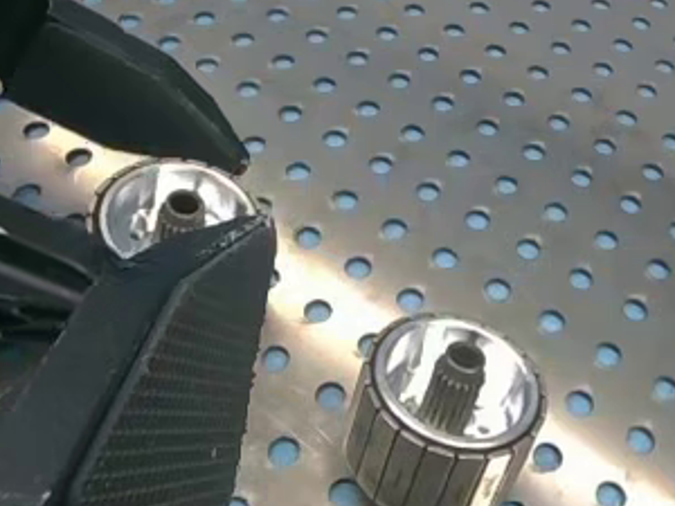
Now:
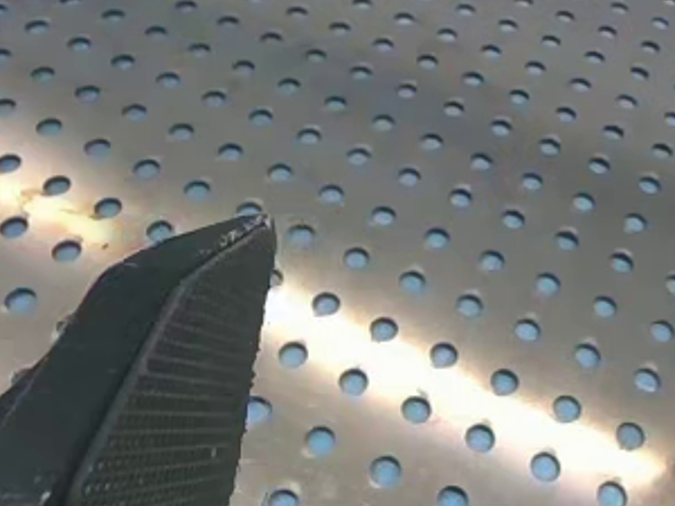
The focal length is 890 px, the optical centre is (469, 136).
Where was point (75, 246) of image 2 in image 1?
hidden
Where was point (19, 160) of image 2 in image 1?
hidden
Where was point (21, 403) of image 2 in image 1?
on the gripper
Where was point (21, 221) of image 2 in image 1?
hidden
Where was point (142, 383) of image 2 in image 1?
on the gripper
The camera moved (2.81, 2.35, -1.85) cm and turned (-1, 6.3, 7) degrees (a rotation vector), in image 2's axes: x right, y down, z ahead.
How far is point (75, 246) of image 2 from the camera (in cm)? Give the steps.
In image 1: hidden, so can't triangulate
Depth ≈ 28.4 cm
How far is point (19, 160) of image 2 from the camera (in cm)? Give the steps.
In image 1: hidden, so can't triangulate
Depth ≈ 30.2 cm
